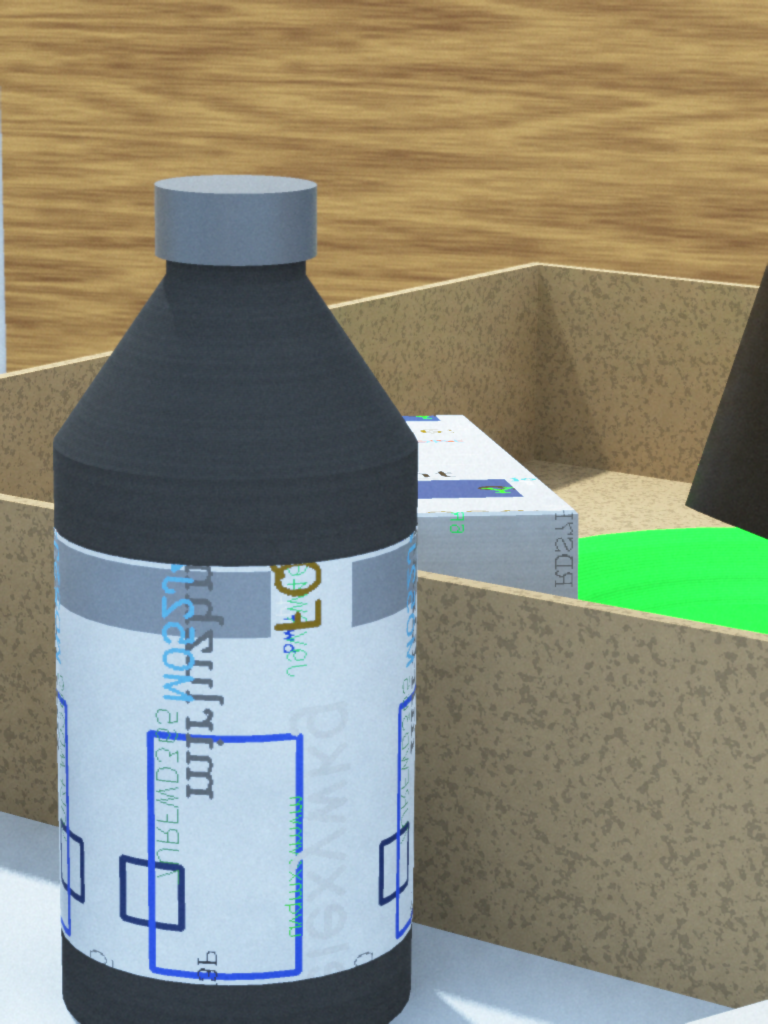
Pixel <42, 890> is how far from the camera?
59.7 cm
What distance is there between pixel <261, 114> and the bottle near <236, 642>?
299.1 cm
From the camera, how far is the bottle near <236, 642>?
49.5 cm
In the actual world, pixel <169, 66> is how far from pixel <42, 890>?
293.1 cm
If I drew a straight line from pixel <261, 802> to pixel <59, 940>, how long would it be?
8.8 cm
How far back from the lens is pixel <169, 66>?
345.1 cm
